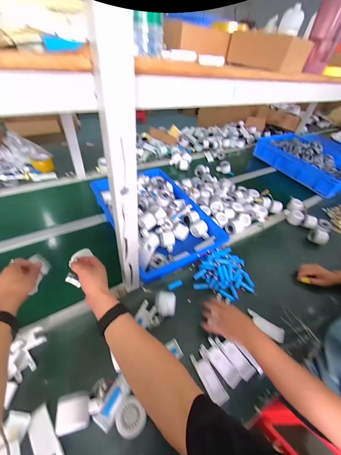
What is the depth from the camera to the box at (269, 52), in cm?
44.6
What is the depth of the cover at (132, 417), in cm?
37.1
